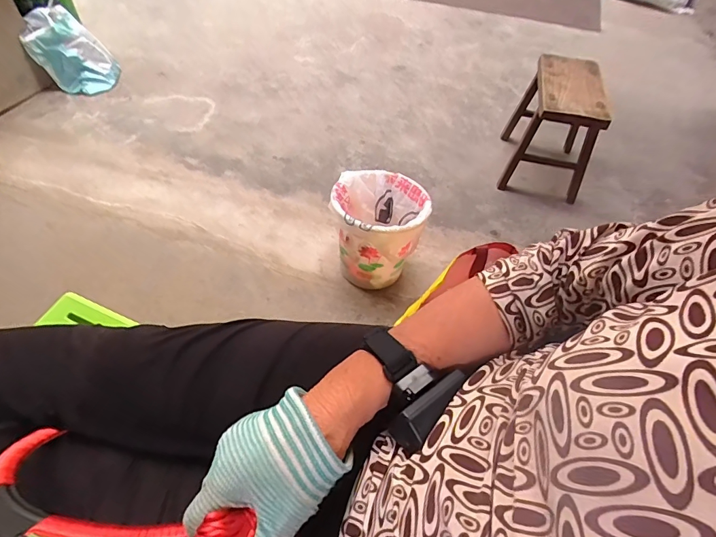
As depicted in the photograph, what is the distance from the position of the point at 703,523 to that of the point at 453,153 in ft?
4.373

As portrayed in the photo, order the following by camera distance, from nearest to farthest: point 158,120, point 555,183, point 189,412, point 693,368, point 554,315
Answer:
point 693,368
point 554,315
point 189,412
point 555,183
point 158,120

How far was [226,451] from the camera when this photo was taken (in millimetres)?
291

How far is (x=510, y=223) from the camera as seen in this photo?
46.82 inches

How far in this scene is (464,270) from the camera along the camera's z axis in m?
0.789

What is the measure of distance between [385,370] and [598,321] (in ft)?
0.489

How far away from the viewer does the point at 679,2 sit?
1.627 m

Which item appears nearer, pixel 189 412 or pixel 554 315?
pixel 554 315

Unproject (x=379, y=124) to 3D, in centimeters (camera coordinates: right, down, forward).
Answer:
(7.8, -51.9, 147.6)

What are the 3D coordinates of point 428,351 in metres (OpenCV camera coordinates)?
(0.056, 0.066, 0.328)

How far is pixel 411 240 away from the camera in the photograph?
92.6 cm

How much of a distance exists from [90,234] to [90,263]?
0.326ft

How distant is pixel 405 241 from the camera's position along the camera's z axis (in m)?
0.910

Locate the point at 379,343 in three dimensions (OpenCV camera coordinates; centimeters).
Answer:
(1.7, 6.0, 32.7)

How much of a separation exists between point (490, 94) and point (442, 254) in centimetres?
73.3

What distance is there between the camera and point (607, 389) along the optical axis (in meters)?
0.197

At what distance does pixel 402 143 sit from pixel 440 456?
49.50 inches

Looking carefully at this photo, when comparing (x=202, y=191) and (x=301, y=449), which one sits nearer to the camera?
(x=301, y=449)

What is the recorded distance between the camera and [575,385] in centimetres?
21.0

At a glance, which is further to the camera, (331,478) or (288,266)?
(288,266)

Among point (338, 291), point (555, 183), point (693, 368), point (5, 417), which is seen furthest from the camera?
point (555, 183)

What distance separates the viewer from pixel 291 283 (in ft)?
3.437

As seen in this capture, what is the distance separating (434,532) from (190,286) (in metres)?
0.928
